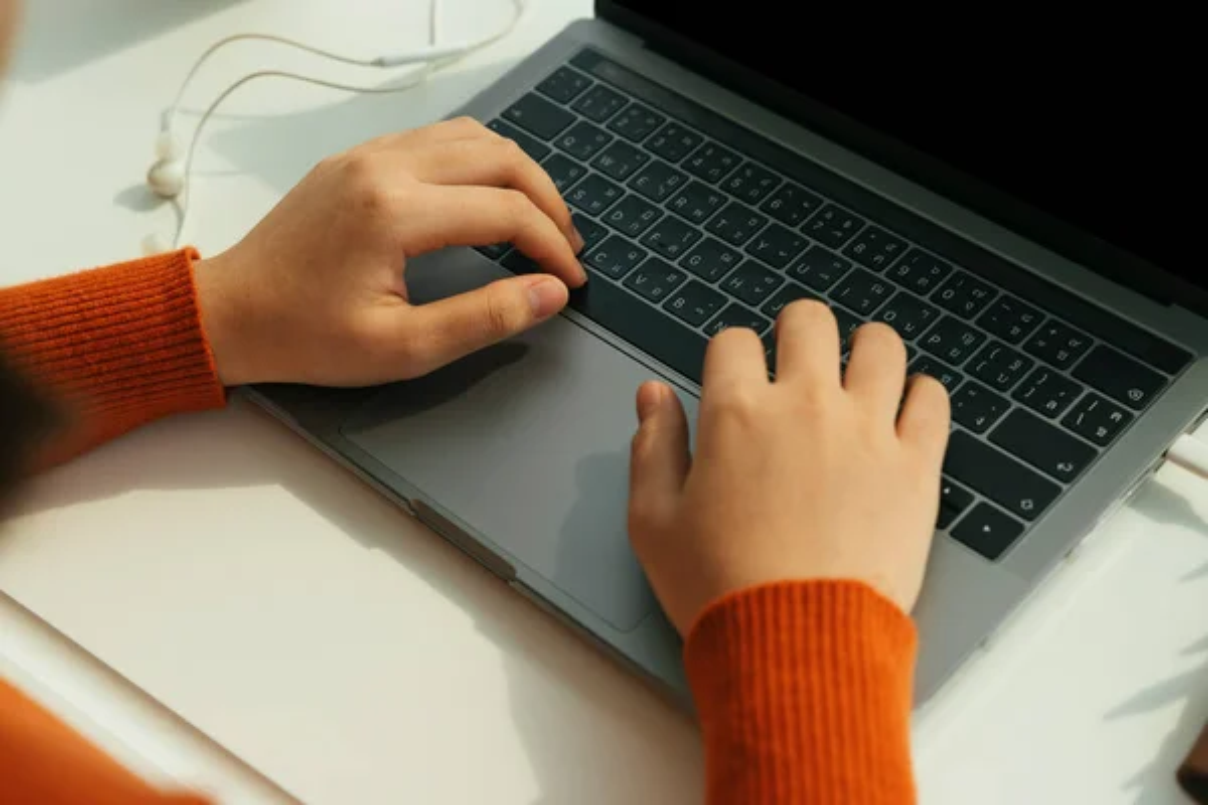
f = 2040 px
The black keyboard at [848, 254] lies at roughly 71.0 cm from the camera.
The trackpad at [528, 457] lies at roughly 66.2 cm from the camera.
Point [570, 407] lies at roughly 67.6 cm from the camera.
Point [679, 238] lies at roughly 72.0 cm from the camera.
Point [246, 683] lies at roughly 63.2 cm from the camera.
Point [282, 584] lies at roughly 65.3 cm from the camera.
